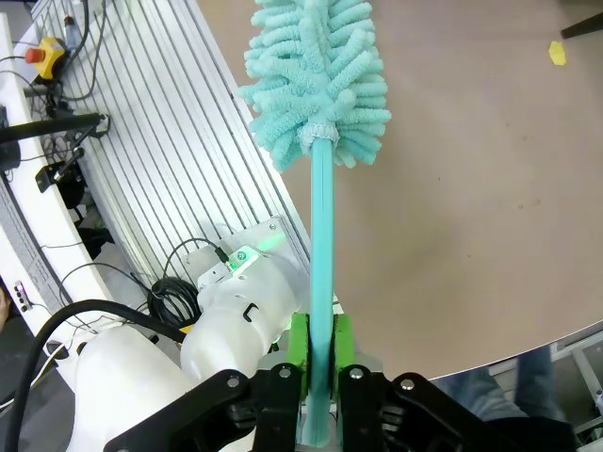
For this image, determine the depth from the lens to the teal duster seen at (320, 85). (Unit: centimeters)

14.6 cm

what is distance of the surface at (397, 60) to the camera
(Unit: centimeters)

32.0 cm

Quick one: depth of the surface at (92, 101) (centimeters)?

62.8 cm

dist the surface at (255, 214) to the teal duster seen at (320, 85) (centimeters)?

46.6 cm

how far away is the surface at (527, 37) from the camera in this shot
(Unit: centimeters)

25.3 cm

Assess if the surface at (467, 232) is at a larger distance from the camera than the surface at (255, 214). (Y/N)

N

